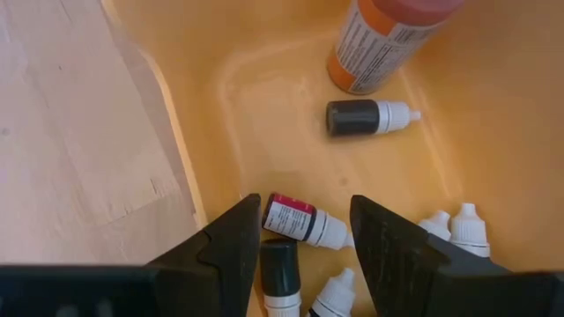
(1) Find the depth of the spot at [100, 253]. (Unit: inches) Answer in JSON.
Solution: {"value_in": 5.9}
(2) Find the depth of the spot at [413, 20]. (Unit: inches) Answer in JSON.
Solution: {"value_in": 3.8}
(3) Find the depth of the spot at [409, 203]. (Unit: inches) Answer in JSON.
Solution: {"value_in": 6.1}
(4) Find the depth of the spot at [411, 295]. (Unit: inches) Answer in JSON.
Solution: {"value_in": 2.7}
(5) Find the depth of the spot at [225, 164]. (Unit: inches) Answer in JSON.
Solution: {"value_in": 6.0}
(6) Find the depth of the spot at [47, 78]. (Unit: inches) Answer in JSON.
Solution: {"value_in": 6.4}
